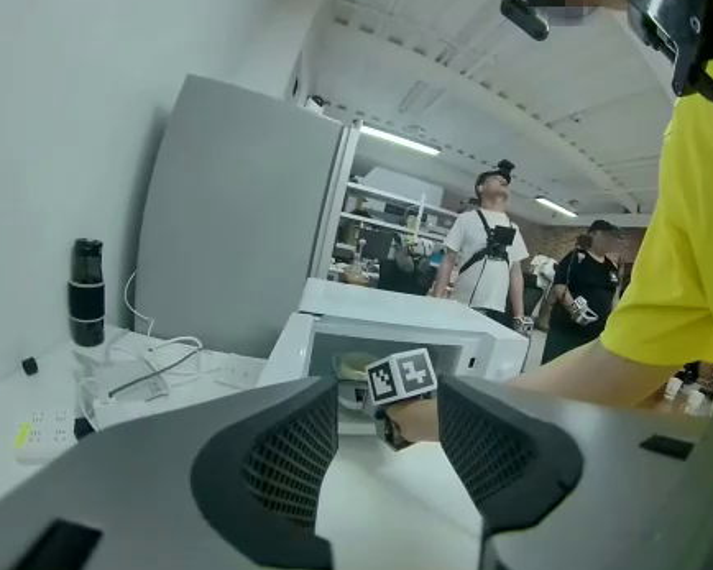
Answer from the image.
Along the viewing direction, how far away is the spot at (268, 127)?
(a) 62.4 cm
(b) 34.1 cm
a
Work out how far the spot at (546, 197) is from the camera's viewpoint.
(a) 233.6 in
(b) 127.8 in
b
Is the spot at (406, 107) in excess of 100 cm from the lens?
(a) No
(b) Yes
b
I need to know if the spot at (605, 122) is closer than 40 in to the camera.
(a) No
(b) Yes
a
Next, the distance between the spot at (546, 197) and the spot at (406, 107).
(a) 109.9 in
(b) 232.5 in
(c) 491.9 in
a
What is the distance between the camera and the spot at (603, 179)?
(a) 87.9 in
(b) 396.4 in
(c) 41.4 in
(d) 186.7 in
a
